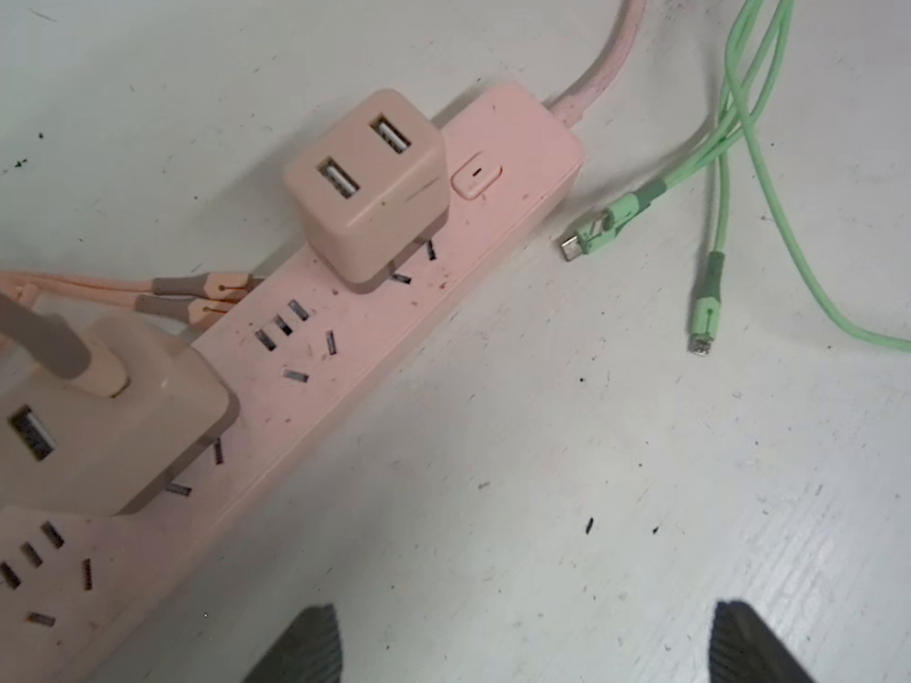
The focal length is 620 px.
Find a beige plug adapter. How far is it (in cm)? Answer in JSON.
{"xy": [367, 181], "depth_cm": 16.2}
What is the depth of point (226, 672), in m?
0.185
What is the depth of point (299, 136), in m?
0.244
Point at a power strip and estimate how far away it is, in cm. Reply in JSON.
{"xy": [48, 586], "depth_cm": 16.4}
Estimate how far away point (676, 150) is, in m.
0.261
